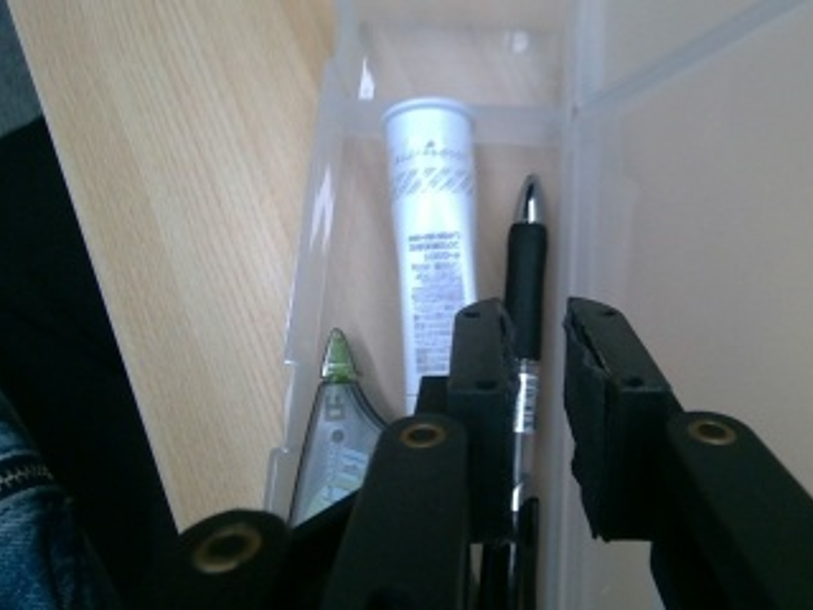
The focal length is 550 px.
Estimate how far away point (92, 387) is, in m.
0.22
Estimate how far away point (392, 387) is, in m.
0.15
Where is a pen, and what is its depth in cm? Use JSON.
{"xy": [527, 273], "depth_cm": 14.9}
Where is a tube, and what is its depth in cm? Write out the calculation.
Pixel: (430, 240)
Opposite edges: (398, 254), (474, 248)
Apparent size = sqrt((474 - 398)^2 + (254 - 248)^2) = 76 px
Real size: about 1.9 cm
Distance from the camera = focal length * real size / apparent size = 550 * 1.9 / 76 = 13.8 cm
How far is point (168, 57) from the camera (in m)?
0.18
